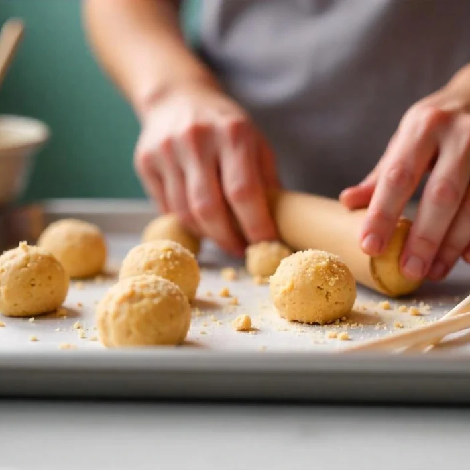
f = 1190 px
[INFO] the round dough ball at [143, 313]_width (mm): 47
